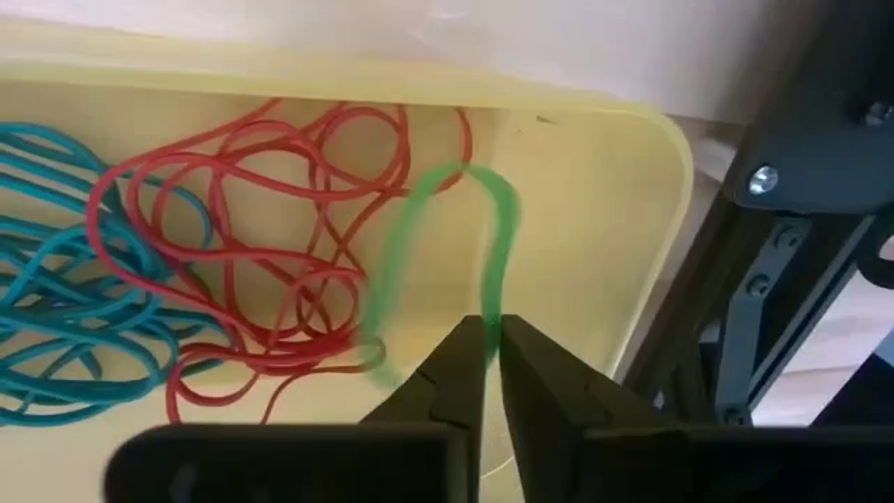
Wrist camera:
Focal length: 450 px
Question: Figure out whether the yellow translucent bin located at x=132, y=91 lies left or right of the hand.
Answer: In the photo, the yellow translucent bin located at x=132, y=91 is found to the left of the gripper.

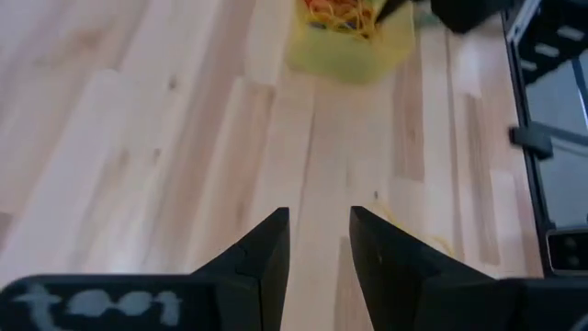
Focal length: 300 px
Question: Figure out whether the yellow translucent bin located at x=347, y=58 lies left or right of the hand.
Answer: In the photo, the yellow translucent bin located at x=347, y=58 is found to the right of the gripper.

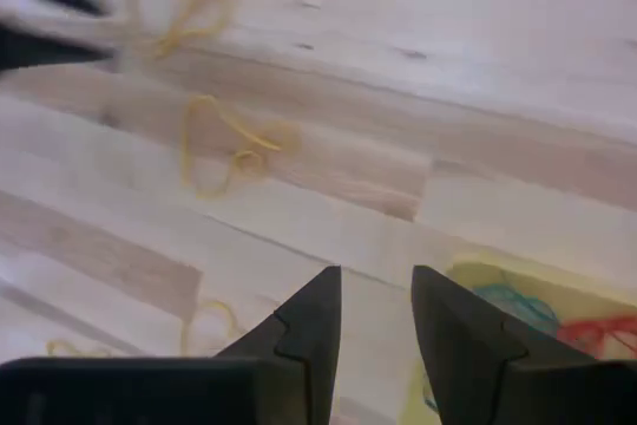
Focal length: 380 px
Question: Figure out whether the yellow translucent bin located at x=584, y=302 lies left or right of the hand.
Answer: In the photo, the yellow translucent bin located at x=584, y=302 is found to the right of the gripper.

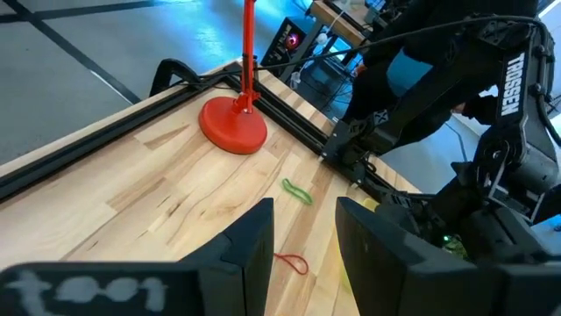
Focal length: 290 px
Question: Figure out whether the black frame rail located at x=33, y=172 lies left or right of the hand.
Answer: In the photo, the black frame rail located at x=33, y=172 is found to the left of the gripper.

